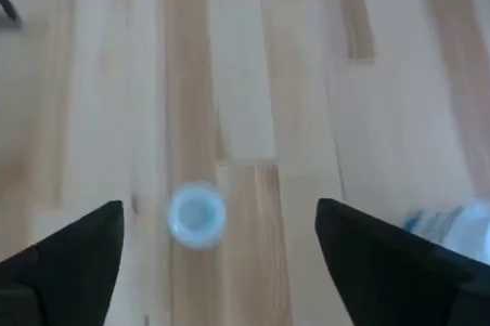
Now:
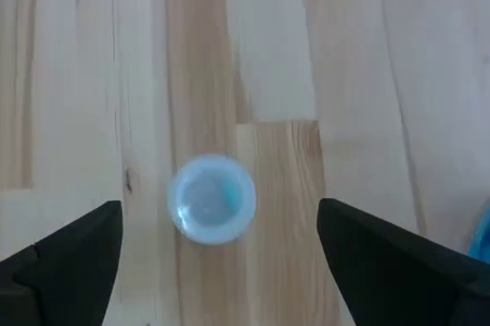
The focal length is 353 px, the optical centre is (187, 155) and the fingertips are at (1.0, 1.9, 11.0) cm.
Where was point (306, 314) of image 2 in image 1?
[266, 306]
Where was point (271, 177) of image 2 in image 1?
[242, 203]
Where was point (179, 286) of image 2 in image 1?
[171, 284]
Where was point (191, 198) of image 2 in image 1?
[183, 213]
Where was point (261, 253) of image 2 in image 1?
[234, 260]
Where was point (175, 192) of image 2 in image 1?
[170, 209]
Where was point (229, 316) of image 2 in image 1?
[208, 308]
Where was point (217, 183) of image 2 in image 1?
[201, 203]
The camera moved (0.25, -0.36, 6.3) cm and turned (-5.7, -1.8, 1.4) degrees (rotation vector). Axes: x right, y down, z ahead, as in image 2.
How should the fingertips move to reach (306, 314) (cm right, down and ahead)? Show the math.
In image 1: (266, 306)
Lens distortion: small
With the camera's turn undone = (266, 306) rotated by (5.7, 1.8, -1.4) degrees = (278, 265)
Parallax in y = 265 − 314 = -49 px
Pixels from centre = 265 − 155 = 110 px
Depth = (focal length × move down − pixels from centre × move ahead) / parallax = (353 × (-0.36) − 110 × 6.3) / (-49) = (-127.08 − 693) / (-49) = -820.08 / (-49) = 16.7 cm
Right of the camera = (x − centre x) × depth / focal length = (306 − 187) × 16.7 / 353 = 5.6 cm
Down from the camera = (y − centre y) × depth / focal length = (314 − 155) × 16.7 / 353 = 7.5 cm
From the fingertips = (right, down, depth) − fingertips = (5.6, 7.5, 16.7) − (1.0, 1.9, 11.0) = (4.6, 5.6, 5.7) cm
Between the fingers? no
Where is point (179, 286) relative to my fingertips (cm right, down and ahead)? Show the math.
In image 1: (171, 284)
Lens distortion: small
With the camera's turn undone = (171, 284) rotated by (5.7, 1.8, -1.4) degrees = (185, 246)
Parallax in y = 246 − 286 = -40 px
Pixels from centre = 246 − 155 = 91 px
Depth = (focal length × move down − pixels from centre × move ahead) / parallax = (353 × (-0.36) − 91 × 6.3) / (-40) = (-127.08 − 573.3) / (-40) = -700.38 / (-40) = 17.5 cm
Right of the camera = (x − centre x) × depth / focal length = (179 − 187) × 17.5 / 353 = -0.4 cm
Down from the camera = (y − centre y) × depth / focal length = (286 − 155) × 17.5 / 353 = 6.5 cm
From the fingertips = (right, down, depth) − fingertips = (-0.4, 6.5, 17.5) − (1.0, 1.9, 11.0) = (-1.4, 4.6, 6.5) cm
Between the fingers? no
